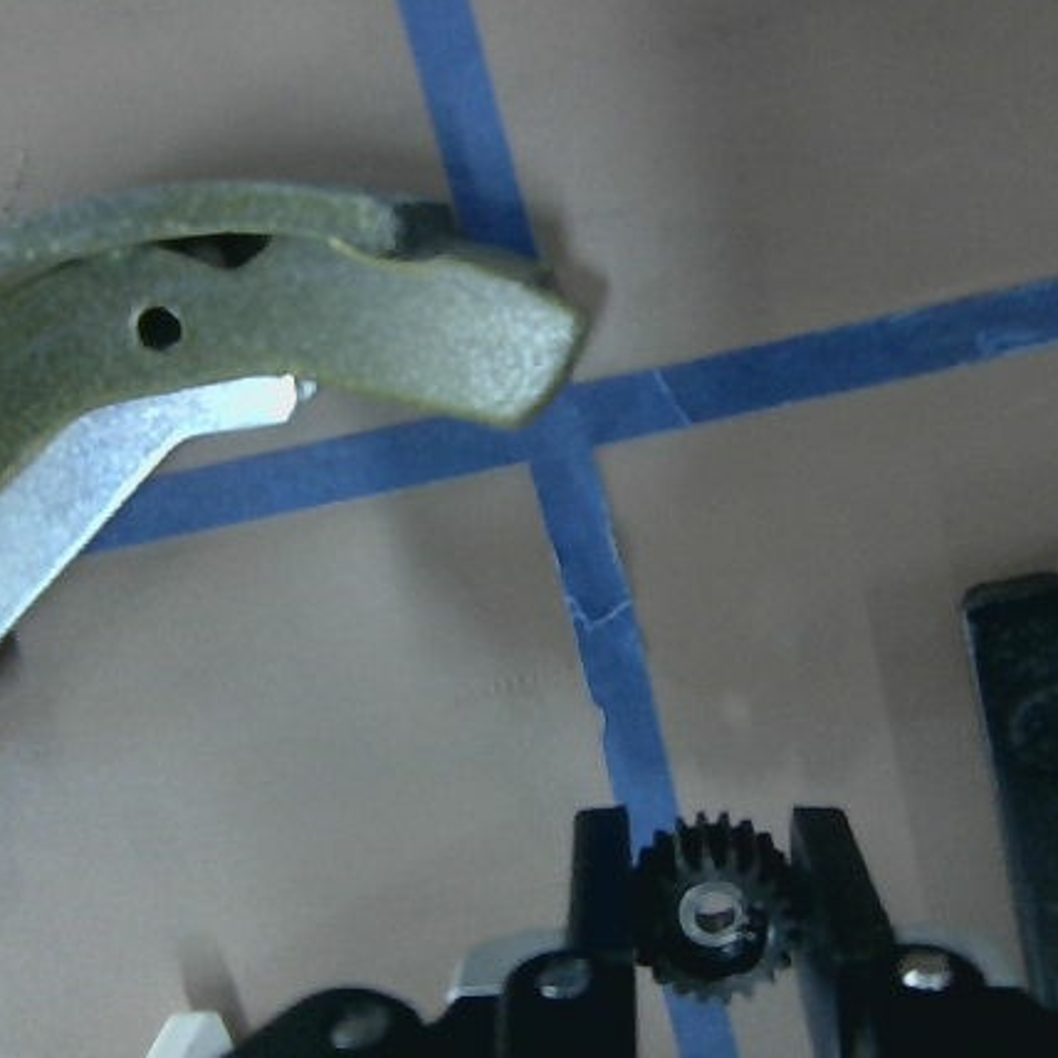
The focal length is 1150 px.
The gear is approximately 0.7 inches in width.
The photo places the gear at a depth of 5.4 inches.
